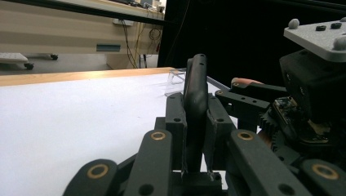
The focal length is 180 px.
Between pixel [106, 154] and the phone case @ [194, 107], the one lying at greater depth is pixel [106, 154].
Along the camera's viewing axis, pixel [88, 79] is 0.473 m out.
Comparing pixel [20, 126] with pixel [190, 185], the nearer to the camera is pixel [190, 185].
